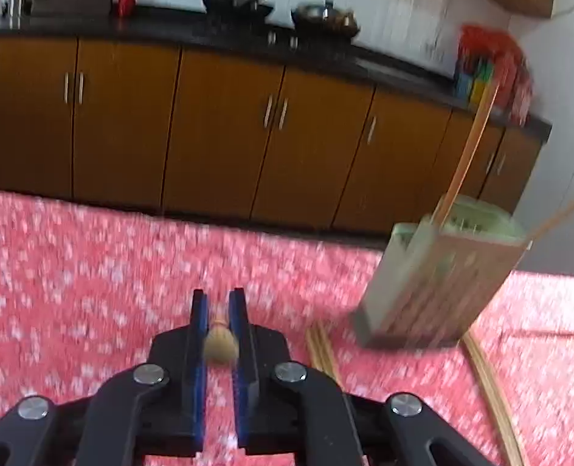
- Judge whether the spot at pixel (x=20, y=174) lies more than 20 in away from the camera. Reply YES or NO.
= YES.
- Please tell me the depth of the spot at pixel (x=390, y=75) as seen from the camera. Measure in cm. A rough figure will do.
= 153
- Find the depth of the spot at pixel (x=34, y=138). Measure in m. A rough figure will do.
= 1.16
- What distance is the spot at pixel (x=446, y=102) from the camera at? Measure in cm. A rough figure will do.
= 146
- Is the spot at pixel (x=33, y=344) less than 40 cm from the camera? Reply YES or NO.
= YES.
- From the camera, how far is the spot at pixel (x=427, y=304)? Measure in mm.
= 315
